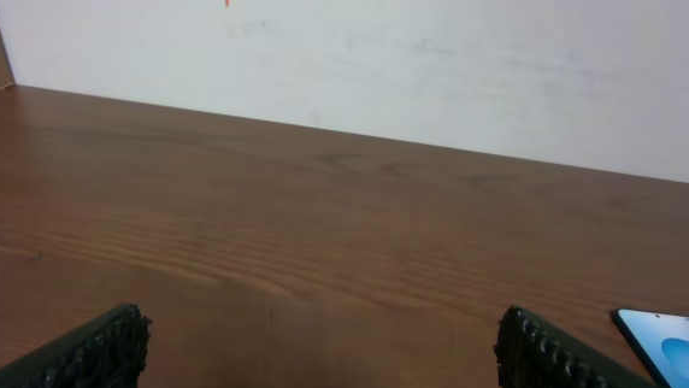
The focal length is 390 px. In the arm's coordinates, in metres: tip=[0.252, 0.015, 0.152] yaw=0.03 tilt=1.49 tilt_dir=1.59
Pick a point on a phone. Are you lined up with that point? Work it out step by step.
Phone: pixel (666, 337)
Going straight down, the gripper lands: below the picture
Error right in the picture ≈ 0.301 m
Error up in the picture ≈ 0.147 m
Picture right, in the arm's axes = (cos(yaw), sin(yaw)) = (cos(0.03), sin(0.03)) = (1.000, 0.030)
Picture up, in the arm's axes = (-sin(yaw), cos(yaw)) = (-0.030, 1.000)
Move = error right * picture right + error up * picture up = 0.301 * (1.000, 0.030) + 0.147 * (-0.030, 1.000) = (0.297, 0.156) m
Target = tip + move = (0.252, 0.015) + (0.297, 0.156) = (0.549, 0.171) m
Length of the move = sqrt(0.297^2 + 0.156^2) = 0.335 m
Lined up (within 0.02 m)? 0.335 >= 0.02, so no
